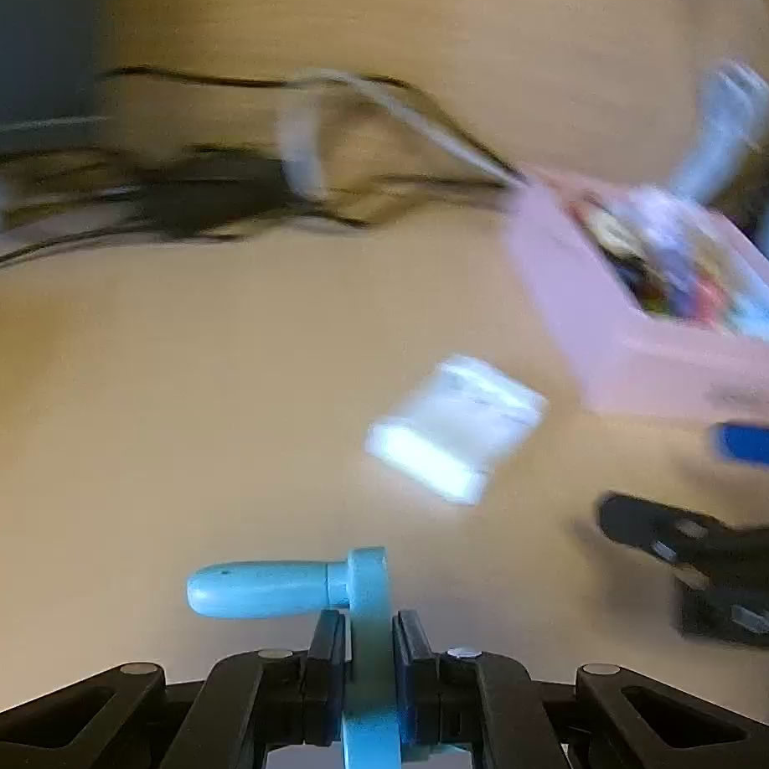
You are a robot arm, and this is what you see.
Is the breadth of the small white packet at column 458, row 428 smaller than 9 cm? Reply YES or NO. YES
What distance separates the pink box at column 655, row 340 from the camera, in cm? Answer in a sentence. The depth of the pink box at column 655, row 340 is 30.1 cm.
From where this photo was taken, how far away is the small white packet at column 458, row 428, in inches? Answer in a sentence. The camera sees the small white packet at column 458, row 428 at a depth of 11.2 in.
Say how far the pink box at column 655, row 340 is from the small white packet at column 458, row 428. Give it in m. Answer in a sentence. The distance separating the pink box at column 655, row 340 and the small white packet at column 458, row 428 is roughly 0.122 m.
